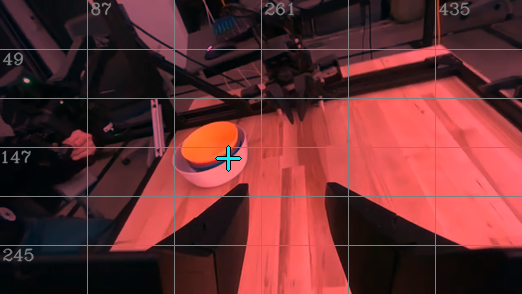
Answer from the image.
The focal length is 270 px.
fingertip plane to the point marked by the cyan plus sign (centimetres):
36.7
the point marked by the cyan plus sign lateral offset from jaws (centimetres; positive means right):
-8.7
